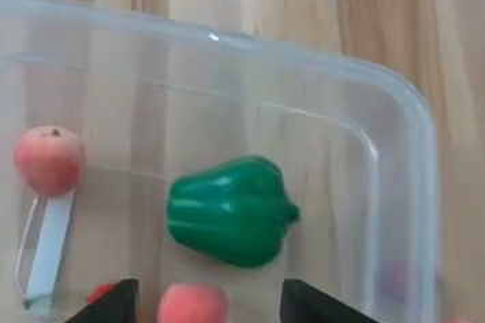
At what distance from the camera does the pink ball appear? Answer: The pink ball sits 0.182 m from the camera.
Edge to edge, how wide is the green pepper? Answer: To fit around the green pepper, the fingers should spread 0.053 m.
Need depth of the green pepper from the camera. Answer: The green pepper has a depth from the camera of 0.183 m.
